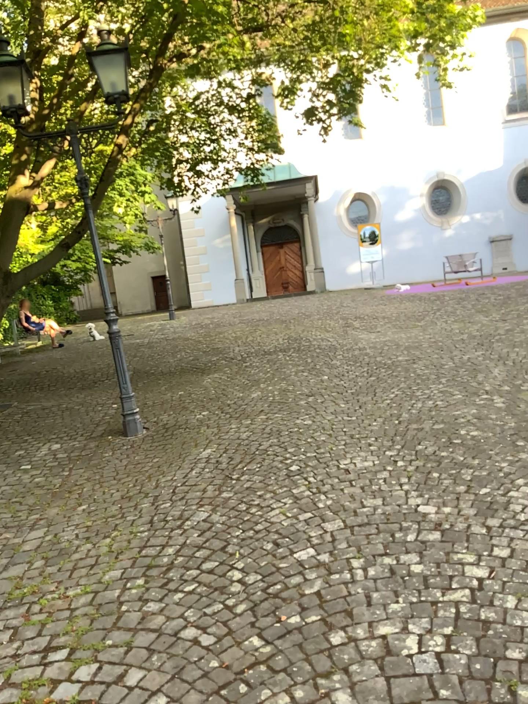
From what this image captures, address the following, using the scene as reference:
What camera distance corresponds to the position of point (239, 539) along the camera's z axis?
293cm

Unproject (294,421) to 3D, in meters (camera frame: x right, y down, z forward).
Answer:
(0.27, 0.66, 4.99)

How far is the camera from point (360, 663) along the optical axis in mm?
1889

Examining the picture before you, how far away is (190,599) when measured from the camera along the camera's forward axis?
7.99ft

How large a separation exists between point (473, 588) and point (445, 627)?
250 mm

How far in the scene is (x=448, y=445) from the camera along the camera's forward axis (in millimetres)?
3771

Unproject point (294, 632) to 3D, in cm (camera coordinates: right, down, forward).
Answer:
(11, 104, 210)

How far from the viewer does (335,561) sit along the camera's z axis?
8.34 ft

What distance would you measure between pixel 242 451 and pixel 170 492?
78cm

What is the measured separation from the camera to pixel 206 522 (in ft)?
10.5

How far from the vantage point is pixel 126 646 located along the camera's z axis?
2.19 meters

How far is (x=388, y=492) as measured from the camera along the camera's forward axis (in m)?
3.19

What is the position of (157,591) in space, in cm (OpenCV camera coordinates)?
(-46, 108, 254)

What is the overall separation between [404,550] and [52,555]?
72.6 inches

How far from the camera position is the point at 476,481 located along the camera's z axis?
3131mm

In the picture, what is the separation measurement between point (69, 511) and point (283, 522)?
1544mm
